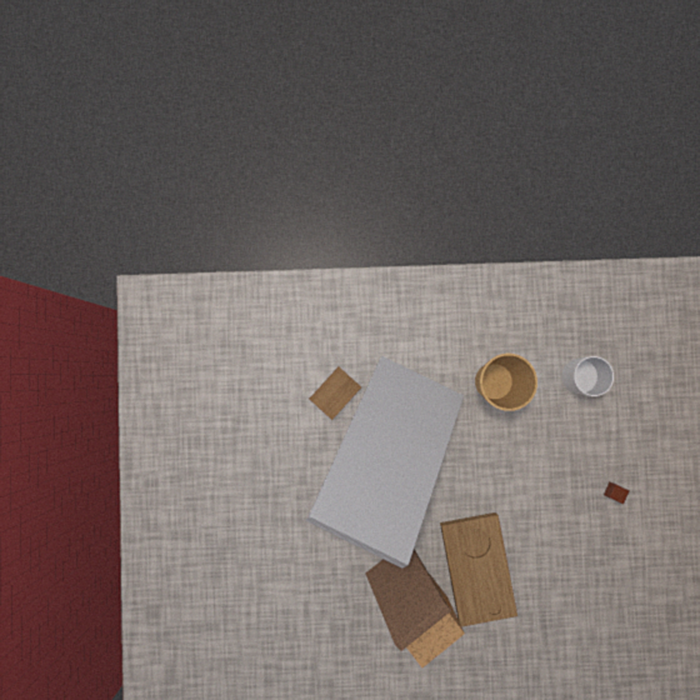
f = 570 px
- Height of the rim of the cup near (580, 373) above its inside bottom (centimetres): 4.6
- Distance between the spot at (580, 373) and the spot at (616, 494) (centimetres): 18.0
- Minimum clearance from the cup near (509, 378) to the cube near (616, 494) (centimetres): 19.2
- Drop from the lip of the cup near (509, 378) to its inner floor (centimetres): 7.4
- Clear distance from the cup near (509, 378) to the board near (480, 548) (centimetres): 16.0
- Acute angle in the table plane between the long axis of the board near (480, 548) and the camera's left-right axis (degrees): 80
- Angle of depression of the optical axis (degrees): 87
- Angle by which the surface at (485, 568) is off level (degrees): 0
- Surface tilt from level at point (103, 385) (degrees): 90
